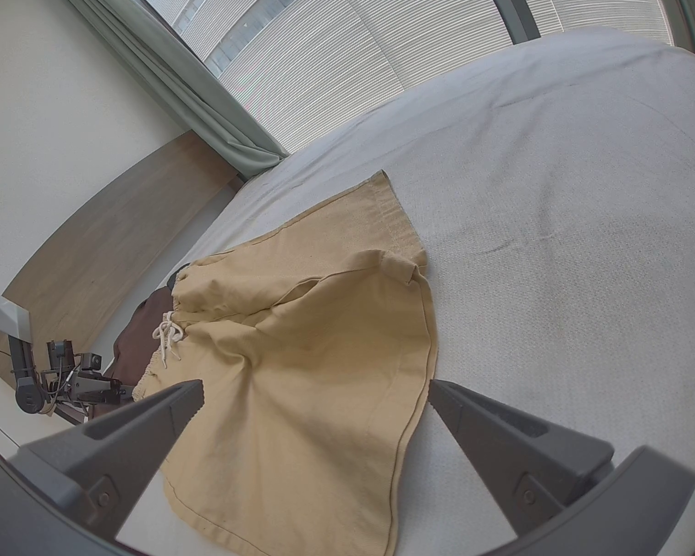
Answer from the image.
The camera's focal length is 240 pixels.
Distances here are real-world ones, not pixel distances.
measured distance pixel (x=426, y=202) to pixel (x=312, y=400) - 22.2 centimeters.
pixel (x=377, y=455) depth value - 11.3 centimeters.
depth reading for pixel (x=335, y=440) - 13.3 centimeters.
pixel (x=312, y=400) range from camera - 16.4 centimeters.
pixel (x=426, y=202) depth (from camera) - 25.0 centimeters.
